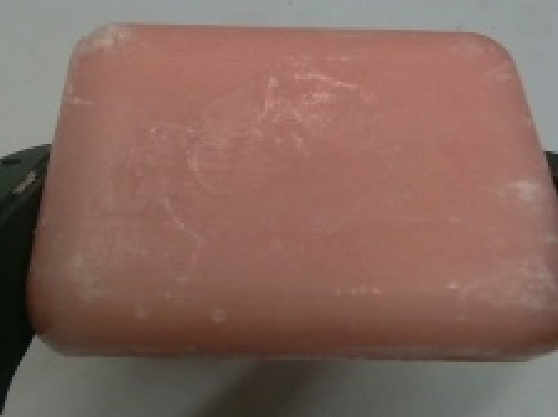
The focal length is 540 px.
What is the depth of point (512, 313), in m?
0.07
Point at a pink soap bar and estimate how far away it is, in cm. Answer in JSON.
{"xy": [301, 207], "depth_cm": 7.4}
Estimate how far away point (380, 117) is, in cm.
8.1
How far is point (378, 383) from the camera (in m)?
0.13
